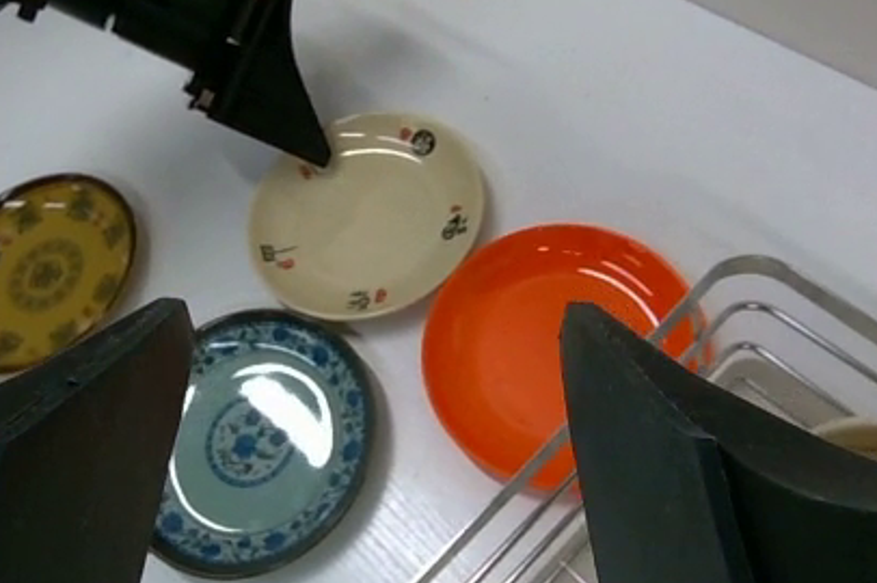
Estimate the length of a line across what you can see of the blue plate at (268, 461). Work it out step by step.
Physical size ~ 14.3 cm
Edges: (243, 575), (300, 318)
Size in pixels = sqrt((300 - 243)**2 + (575 - 318)**2) = 263 px
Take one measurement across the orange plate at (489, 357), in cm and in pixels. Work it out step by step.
Physical size ~ 14.5 cm
Edges: (441, 419), (617, 234)
Size in pixels = sqrt((617 - 441)**2 + (419 - 234)**2) = 255 px
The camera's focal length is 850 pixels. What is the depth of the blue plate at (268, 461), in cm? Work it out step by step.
Depth = focal length * physical size / size in pixels = 850 * 14.3 / 263 = 46.2 cm
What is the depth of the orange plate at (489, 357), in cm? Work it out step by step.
Depth = focal length * physical size / size in pixels = 850 * 14.5 / 255 = 48.3 cm
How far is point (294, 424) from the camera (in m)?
0.474
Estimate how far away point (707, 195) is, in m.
0.503
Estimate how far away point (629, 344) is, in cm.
12.0
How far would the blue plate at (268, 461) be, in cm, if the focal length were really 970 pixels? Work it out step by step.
Depth = focal length * physical size / size in pixels = 970 * 14.3 / 263 = 52.7 cm
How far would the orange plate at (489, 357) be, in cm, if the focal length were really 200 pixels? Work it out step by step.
Depth = focal length * physical size / size in pixels = 200 * 14.5 / 255 = 11.4 cm
